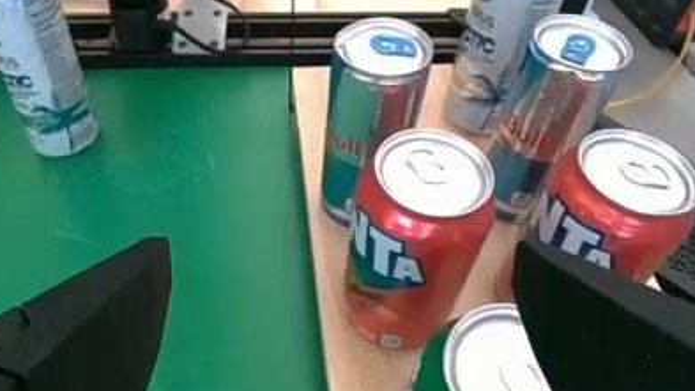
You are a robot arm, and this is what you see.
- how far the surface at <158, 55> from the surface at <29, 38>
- 6.9 in
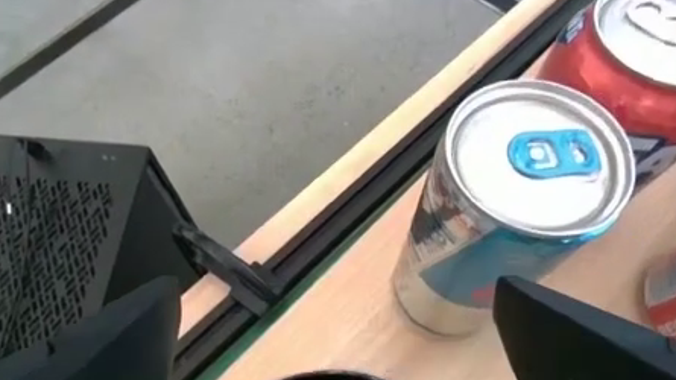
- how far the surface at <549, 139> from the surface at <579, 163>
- 0.4 in
